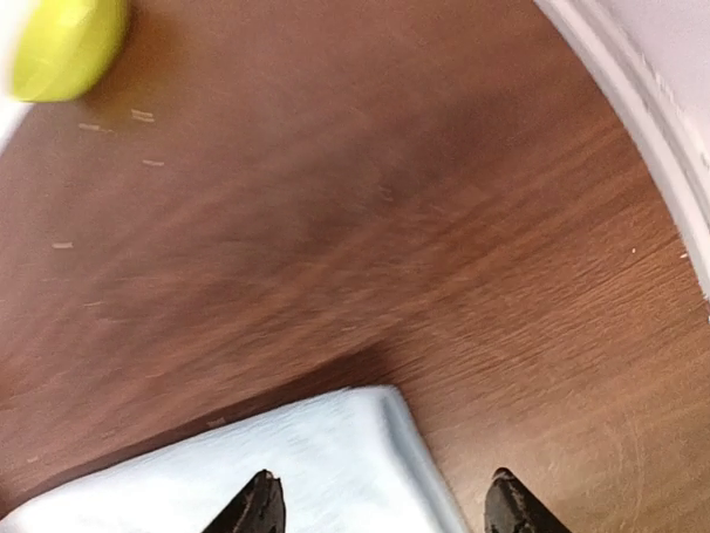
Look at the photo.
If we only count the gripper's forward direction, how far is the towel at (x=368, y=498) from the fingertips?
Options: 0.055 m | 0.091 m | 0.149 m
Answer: 0.055 m
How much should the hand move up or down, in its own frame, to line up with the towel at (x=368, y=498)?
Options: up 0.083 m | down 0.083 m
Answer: down 0.083 m
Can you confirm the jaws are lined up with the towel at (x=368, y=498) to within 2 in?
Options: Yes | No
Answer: No
